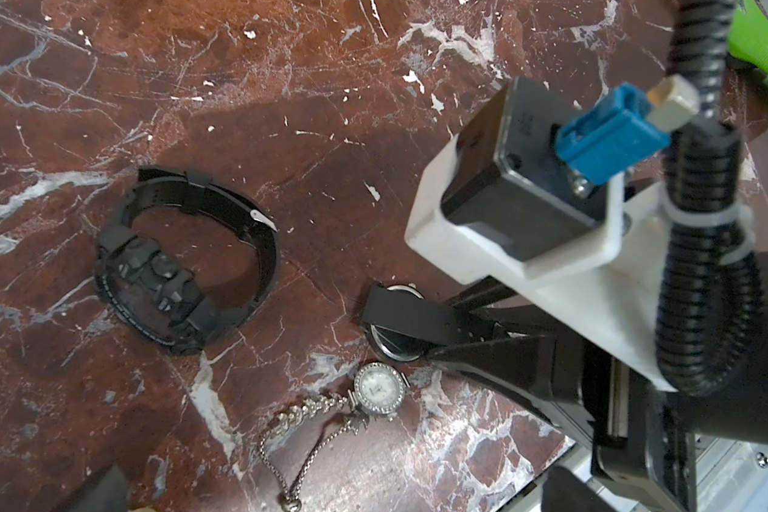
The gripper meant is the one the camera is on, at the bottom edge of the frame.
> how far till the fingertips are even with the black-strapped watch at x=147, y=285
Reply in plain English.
Approximately 2.5 inches.
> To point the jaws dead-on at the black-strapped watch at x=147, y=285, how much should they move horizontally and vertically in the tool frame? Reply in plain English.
Correction is 2.7 inches left and 0.6 inches up.
